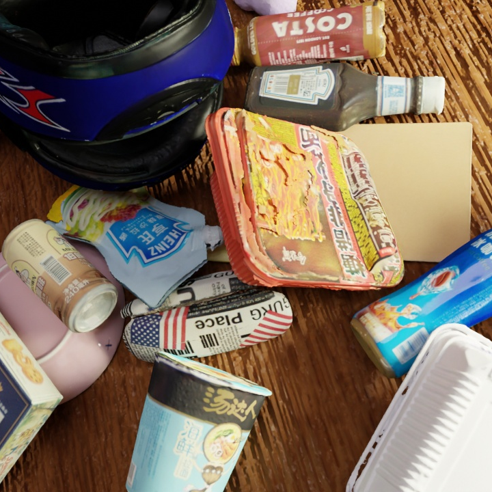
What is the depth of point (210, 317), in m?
0.559
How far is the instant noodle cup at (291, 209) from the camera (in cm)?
55.7
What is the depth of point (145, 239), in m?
0.615
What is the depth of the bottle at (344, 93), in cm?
64.3
